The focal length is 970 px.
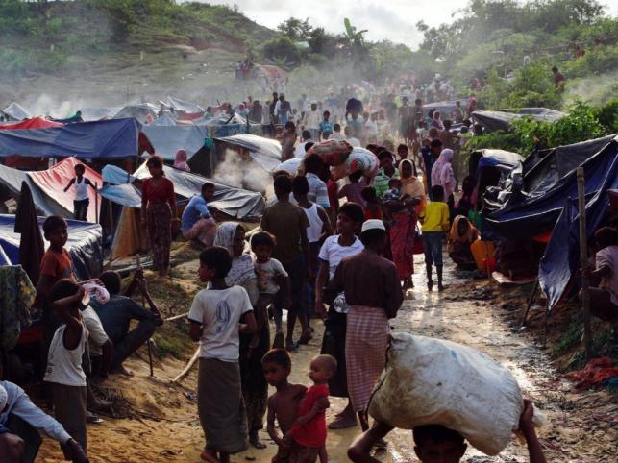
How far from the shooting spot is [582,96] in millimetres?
26351

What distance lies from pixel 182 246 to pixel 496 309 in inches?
239

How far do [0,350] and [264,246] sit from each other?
2.25m

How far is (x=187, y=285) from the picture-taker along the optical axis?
43.1ft

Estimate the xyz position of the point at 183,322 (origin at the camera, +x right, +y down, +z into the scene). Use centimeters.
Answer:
(-151, 109, 1157)

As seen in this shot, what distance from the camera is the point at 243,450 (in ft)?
23.2

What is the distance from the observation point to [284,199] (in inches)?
374

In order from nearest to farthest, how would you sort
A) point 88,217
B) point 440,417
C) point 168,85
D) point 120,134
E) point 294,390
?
point 440,417, point 294,390, point 88,217, point 120,134, point 168,85

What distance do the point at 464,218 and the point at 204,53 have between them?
49.5m

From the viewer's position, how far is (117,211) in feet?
56.3

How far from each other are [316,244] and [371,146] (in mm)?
6506

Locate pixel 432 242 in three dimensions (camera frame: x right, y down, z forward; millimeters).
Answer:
(1636, 147, 12952)

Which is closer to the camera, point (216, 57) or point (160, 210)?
point (160, 210)

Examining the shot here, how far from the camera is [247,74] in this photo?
166ft

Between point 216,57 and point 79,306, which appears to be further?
point 216,57

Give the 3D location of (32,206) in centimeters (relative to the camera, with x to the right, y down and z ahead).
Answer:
(-252, -23, 874)

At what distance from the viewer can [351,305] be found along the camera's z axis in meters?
7.03

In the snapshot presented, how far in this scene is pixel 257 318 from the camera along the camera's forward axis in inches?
287

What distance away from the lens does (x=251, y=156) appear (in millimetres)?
21093

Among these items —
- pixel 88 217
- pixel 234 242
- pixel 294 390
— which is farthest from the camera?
pixel 88 217

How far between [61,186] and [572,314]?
934cm

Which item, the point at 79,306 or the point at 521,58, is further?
the point at 521,58

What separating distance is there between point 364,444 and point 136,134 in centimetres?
1823
